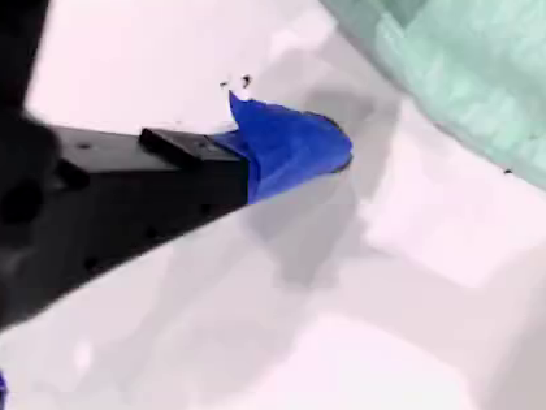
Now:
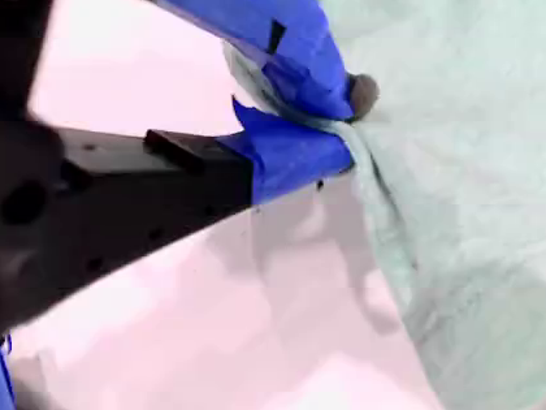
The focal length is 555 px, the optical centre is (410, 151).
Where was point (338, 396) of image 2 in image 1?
[292, 366]
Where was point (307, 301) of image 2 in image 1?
[254, 259]
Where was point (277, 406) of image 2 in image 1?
[226, 380]
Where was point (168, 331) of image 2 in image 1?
[106, 301]
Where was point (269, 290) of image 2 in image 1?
[212, 249]
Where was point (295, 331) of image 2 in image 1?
[242, 294]
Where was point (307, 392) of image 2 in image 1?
[258, 363]
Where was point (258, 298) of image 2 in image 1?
[200, 259]
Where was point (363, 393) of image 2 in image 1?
[320, 361]
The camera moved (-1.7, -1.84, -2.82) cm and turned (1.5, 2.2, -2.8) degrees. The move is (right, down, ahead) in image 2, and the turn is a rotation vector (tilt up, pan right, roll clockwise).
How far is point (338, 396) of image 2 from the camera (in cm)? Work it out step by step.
Match in image 1: (292, 366)
Lens distortion: too large to triangulate
Depth by eye ≈ 16.9 cm
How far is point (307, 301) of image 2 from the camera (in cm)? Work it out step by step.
Match in image 1: (254, 259)
Lens distortion: too large to triangulate
Depth by eye ≈ 17.6 cm
